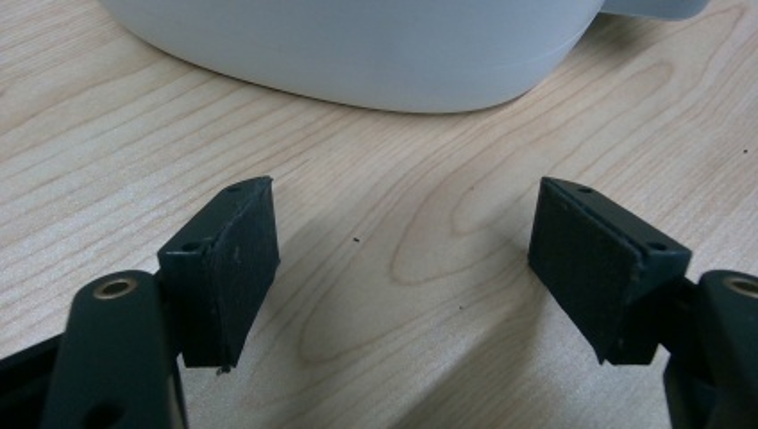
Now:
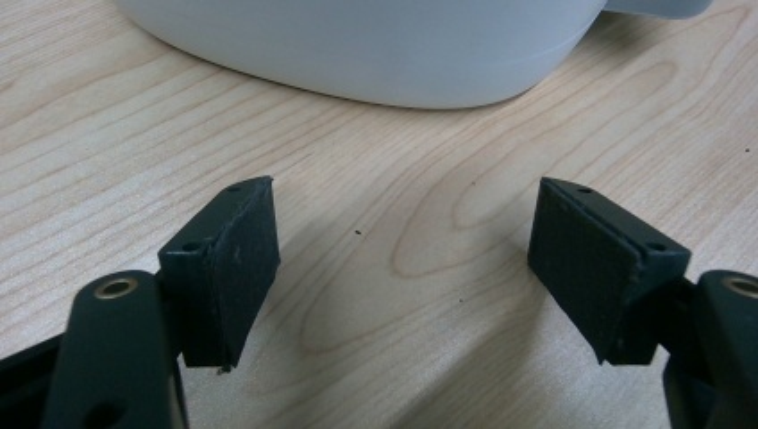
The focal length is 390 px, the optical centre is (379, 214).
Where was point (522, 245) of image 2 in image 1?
[523, 249]
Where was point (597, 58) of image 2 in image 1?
[594, 59]
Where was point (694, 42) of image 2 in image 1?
[691, 42]
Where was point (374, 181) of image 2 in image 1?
[372, 187]
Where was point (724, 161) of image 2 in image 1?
[723, 163]
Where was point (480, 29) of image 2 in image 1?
[476, 34]
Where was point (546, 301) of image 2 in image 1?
[547, 305]
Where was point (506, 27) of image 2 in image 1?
[503, 31]
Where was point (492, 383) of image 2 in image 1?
[493, 391]
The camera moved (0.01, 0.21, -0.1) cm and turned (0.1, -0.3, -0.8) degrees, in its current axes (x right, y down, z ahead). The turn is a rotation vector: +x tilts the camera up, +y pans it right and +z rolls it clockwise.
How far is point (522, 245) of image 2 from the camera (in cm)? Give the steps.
Match in image 1: (523, 249)
Lens distortion: small
Corrected for the turn = (523, 249) rotated by (-0.1, 0.3, 0.8) degrees = (525, 252)
Disparity in y = 252 - 245 = 7 px, too small to triangulate
Depth: about 10.9 cm
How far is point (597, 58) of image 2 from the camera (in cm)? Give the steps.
Match in image 1: (594, 59)
Lens distortion: small
Corrected for the turn = (594, 59) rotated by (-0.1, 0.3, 0.8) degrees = (599, 62)
Disparity in y = 62 - 58 = 4 px, too small to triangulate
Depth: about 14.0 cm
